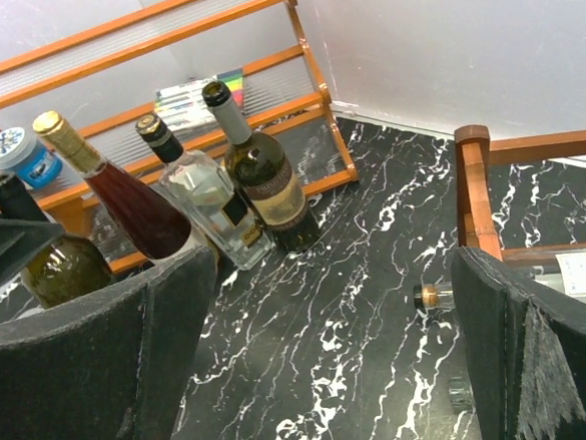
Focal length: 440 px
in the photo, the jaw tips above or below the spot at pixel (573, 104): below
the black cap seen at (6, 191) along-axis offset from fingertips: 7.2 in
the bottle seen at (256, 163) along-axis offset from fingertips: 11.1 in
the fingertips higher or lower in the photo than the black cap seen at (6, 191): lower
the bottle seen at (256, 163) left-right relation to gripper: left
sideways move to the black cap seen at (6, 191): left: 12.2 in
